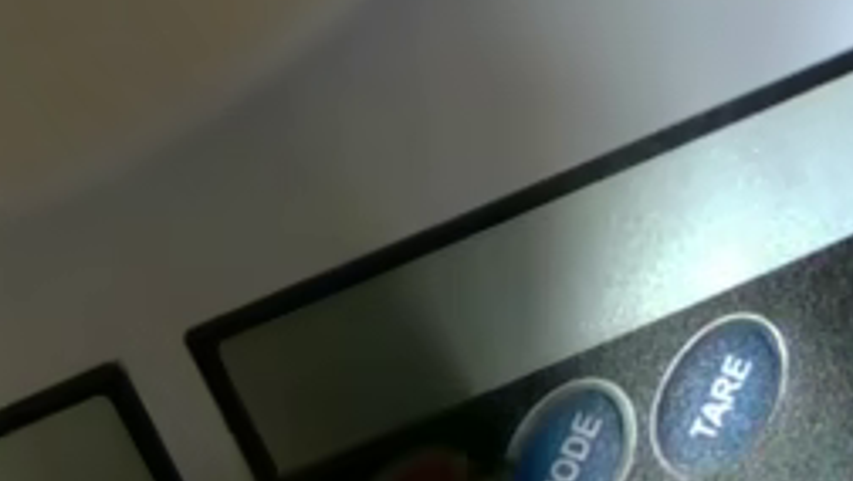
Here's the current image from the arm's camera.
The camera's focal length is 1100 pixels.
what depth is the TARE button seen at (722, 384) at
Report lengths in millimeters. roughly 96 mm
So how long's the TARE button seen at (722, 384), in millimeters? roughly 16 mm
